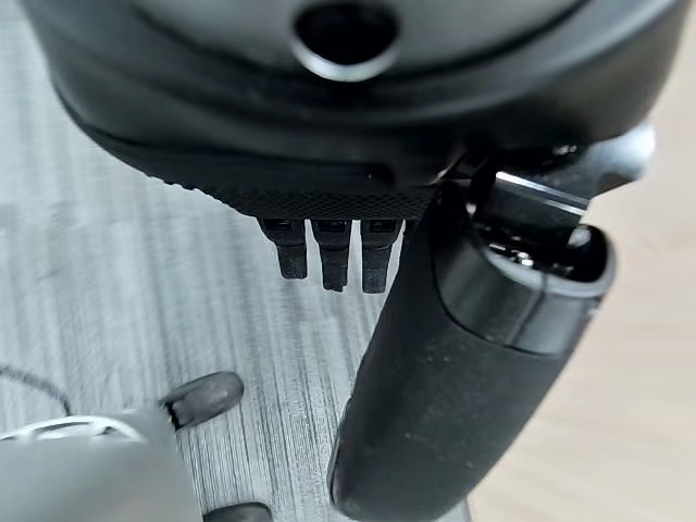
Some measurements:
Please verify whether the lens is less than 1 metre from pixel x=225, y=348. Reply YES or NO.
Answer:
YES
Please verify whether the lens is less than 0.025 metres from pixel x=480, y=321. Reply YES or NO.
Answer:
NO
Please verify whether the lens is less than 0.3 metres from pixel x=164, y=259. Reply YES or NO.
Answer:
NO
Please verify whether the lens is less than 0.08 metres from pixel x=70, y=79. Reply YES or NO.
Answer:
YES
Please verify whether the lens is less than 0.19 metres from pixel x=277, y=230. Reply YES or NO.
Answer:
YES
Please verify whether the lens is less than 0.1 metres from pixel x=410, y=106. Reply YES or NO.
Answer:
YES
